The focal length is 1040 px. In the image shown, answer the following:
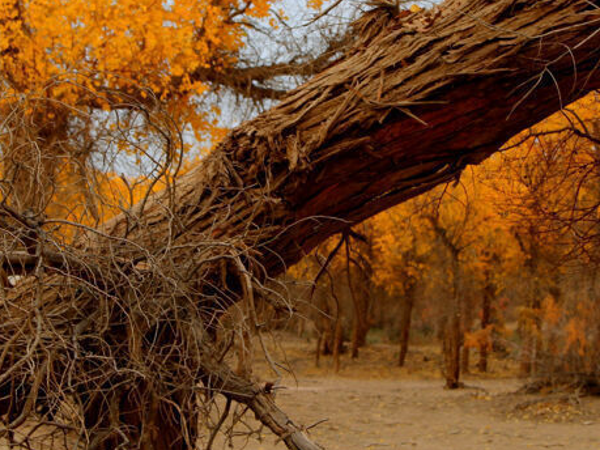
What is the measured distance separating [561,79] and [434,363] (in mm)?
27643

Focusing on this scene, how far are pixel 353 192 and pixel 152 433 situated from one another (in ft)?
4.59

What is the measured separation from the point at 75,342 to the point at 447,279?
1931cm

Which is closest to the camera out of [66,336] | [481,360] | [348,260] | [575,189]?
[66,336]

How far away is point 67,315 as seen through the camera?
14.1 feet

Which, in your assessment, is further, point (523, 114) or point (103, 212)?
point (103, 212)

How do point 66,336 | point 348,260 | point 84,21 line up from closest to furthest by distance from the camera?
point 66,336
point 348,260
point 84,21

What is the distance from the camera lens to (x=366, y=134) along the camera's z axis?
4597 mm

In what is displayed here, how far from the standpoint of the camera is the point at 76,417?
424 centimetres

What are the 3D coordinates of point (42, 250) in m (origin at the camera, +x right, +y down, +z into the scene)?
(-1.05, 0.10, 4.22)

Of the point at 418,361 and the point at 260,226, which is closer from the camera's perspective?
the point at 260,226

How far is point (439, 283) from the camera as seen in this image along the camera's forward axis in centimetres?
2554

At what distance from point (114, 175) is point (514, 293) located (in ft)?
70.9

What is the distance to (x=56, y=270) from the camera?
4267mm

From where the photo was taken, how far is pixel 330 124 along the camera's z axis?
4.61 m

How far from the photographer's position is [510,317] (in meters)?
33.0

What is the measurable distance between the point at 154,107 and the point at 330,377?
869 inches

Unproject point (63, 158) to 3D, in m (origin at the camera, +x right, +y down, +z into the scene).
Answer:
(-1.12, -0.31, 4.86)

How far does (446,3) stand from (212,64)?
464 inches

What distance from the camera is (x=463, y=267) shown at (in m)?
23.6

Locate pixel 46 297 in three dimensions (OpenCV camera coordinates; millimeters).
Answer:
(-1049, 296, 4312)

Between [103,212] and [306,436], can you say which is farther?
[103,212]

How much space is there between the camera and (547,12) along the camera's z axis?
172 inches
